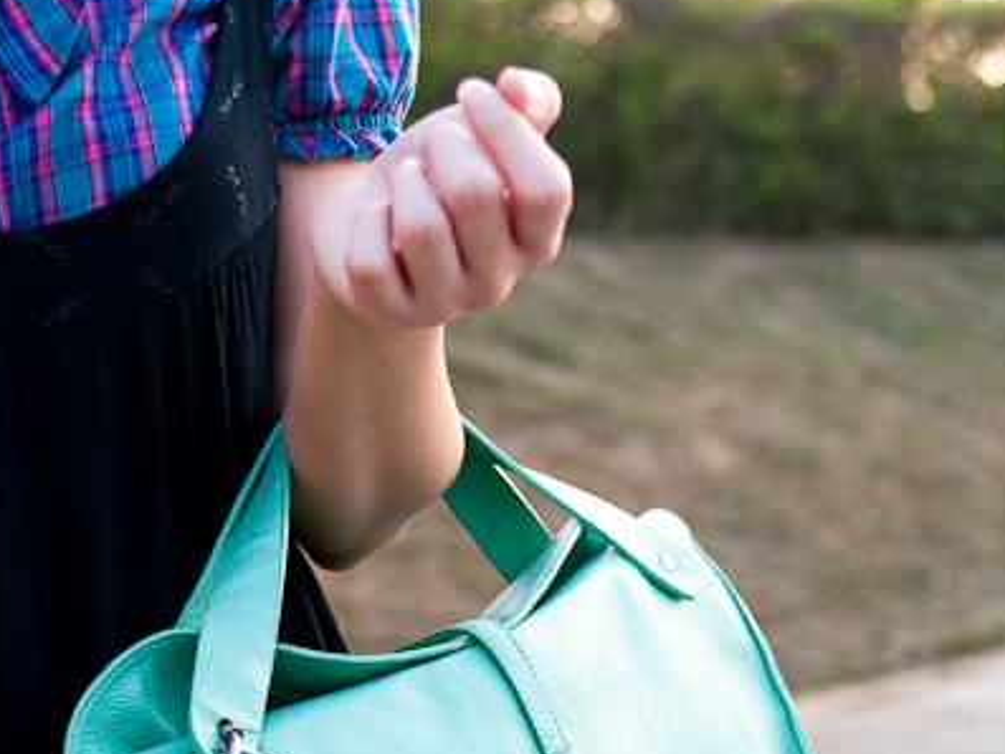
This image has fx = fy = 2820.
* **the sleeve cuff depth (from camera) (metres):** 1.29
